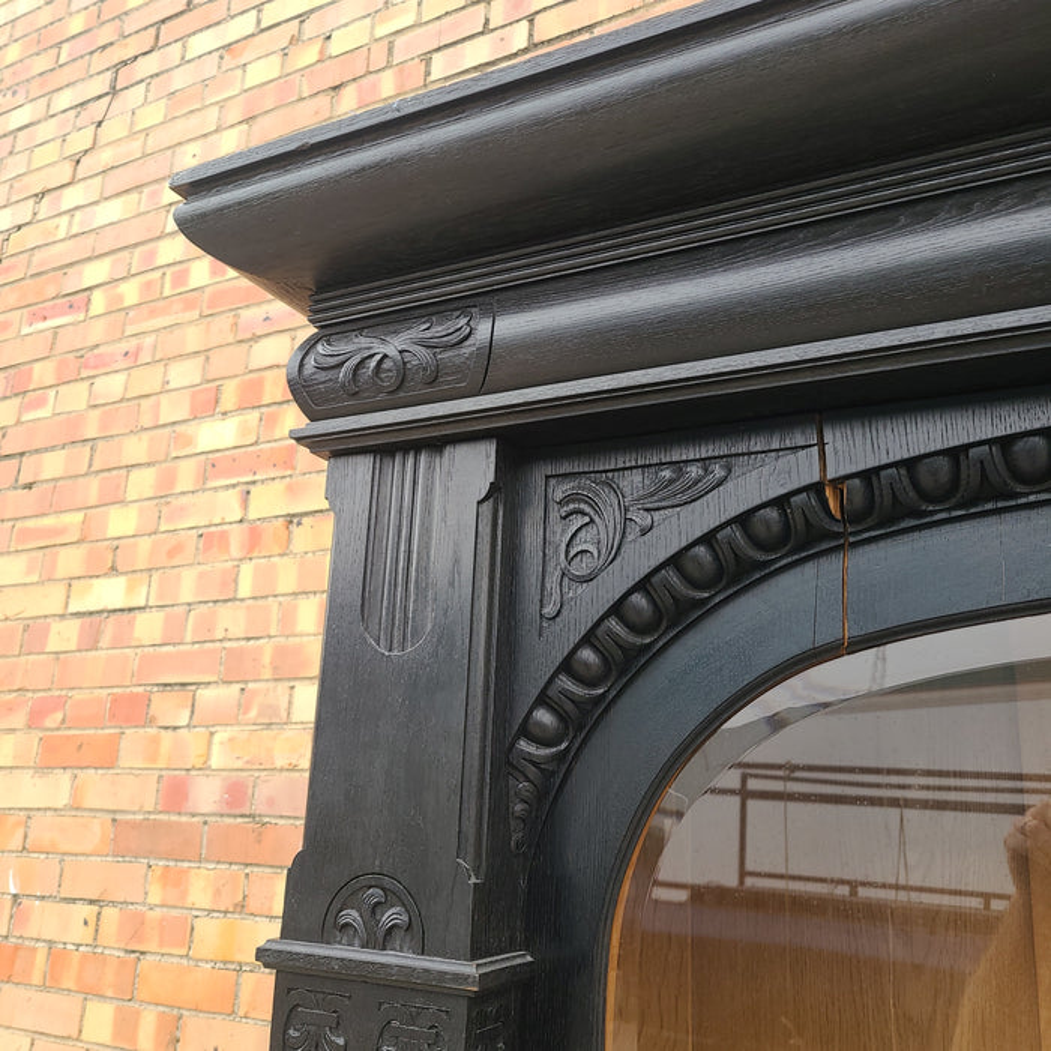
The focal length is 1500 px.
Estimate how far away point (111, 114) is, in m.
3.88
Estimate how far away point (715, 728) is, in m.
2.37
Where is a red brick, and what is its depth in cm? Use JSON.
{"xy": [188, 987], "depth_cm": 304.6}
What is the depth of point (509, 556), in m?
2.48
